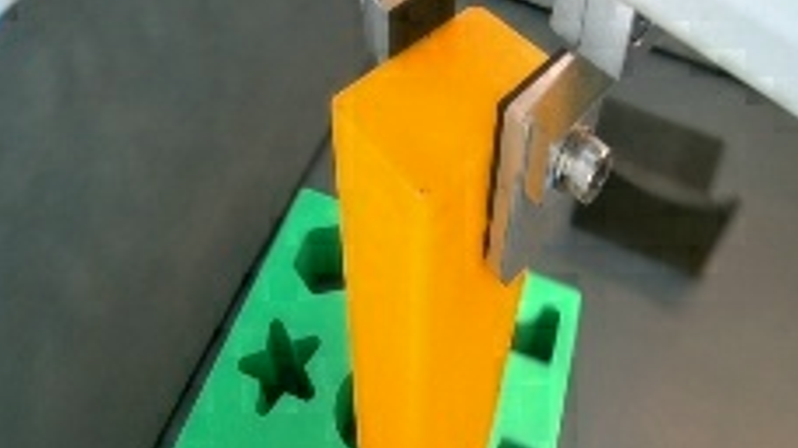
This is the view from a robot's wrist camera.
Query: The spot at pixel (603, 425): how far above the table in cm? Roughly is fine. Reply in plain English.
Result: It's 0 centimeters up.
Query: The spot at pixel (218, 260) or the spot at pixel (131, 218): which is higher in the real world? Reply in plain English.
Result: It's the spot at pixel (131, 218).
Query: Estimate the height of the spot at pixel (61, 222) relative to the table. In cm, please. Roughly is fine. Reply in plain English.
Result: It's 10 centimeters up.
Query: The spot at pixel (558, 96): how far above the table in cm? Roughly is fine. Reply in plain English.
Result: Its height is 30 centimeters.
